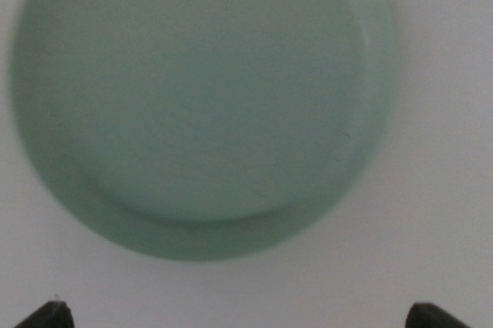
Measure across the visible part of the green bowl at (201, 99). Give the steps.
Actual size ~ 18.5 cm
Opposite edges: (18, 125), (384, 125)
Apparent size = 384 - 18 = 366 px
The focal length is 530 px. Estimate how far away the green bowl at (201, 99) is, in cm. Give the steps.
Distance from the camera = focal length * actual size / apparent size = 530 * 18.5 / 366 = 26.8 cm
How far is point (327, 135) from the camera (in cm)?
26.9
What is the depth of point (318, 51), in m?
0.269
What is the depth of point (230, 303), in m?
0.270
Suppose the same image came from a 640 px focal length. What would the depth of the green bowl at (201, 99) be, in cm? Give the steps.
Distance from the camera = focal length * actual size / apparent size = 640 * 18.5 / 366 = 32.3 cm
